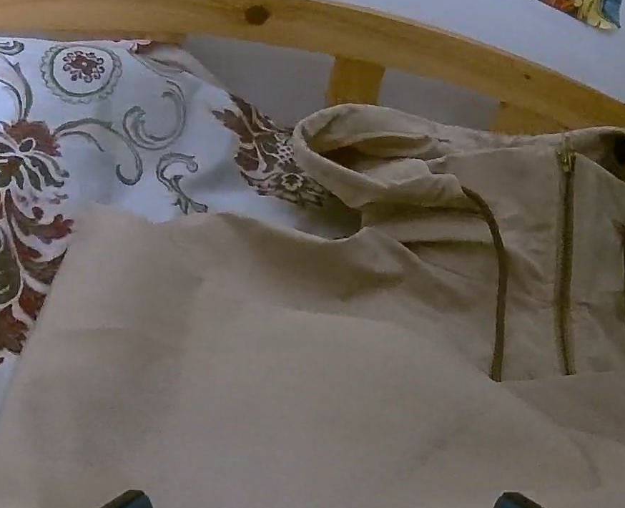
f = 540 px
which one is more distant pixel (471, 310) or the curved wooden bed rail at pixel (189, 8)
curved wooden bed rail at pixel (189, 8)
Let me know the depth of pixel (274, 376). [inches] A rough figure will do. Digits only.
10
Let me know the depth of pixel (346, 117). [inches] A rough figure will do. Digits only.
14
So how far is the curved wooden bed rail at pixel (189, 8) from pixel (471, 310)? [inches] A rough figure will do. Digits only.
14
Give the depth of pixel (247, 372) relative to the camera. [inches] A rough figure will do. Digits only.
10
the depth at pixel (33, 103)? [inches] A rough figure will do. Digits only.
12
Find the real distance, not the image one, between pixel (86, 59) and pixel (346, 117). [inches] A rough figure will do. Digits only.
8
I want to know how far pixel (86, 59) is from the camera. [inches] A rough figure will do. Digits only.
15
